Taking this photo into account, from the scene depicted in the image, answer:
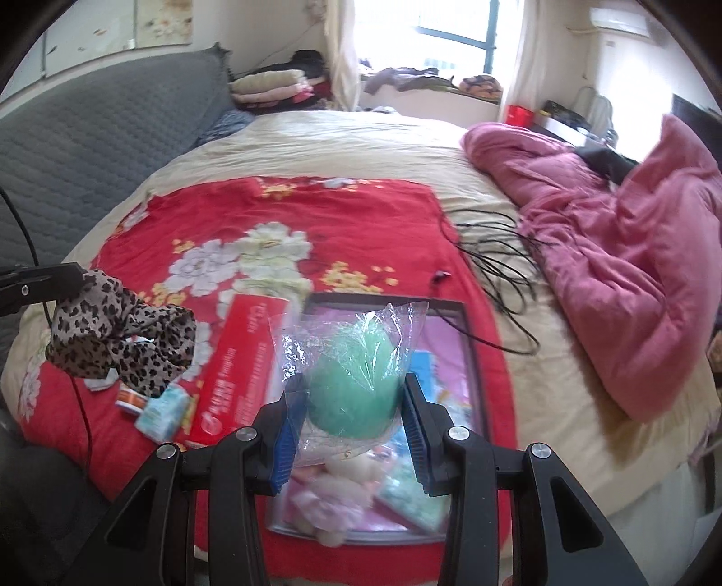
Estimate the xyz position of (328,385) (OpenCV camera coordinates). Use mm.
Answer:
(-10, 29, 102)

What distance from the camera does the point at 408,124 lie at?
49.64 inches

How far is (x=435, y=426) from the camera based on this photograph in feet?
0.28

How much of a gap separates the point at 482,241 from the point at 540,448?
559mm

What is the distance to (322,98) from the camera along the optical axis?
175.2 cm

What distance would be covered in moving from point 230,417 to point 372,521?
17.4 cm

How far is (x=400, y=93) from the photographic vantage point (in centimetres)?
212.1

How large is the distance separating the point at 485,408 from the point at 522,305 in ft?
0.80

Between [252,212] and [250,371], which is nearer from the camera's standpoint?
[250,371]

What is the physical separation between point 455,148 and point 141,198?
1250mm

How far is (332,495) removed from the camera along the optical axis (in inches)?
7.95

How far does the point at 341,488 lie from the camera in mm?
206

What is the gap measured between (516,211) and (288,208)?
0.62m

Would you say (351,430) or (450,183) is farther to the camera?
(450,183)

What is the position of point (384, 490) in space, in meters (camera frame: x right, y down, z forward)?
(0.027, 0.169, 0.218)

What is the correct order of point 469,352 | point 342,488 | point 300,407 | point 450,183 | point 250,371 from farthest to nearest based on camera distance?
point 450,183 > point 469,352 > point 250,371 > point 342,488 > point 300,407

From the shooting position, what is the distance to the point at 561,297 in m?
0.41

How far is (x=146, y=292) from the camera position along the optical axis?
41.5cm

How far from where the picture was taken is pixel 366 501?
0.684 feet

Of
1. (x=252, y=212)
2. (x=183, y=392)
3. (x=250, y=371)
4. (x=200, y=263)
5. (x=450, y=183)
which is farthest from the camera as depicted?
(x=450, y=183)

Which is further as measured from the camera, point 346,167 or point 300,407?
point 346,167

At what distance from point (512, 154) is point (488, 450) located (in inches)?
38.10

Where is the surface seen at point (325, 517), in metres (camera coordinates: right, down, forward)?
(-0.026, 0.179, 0.189)
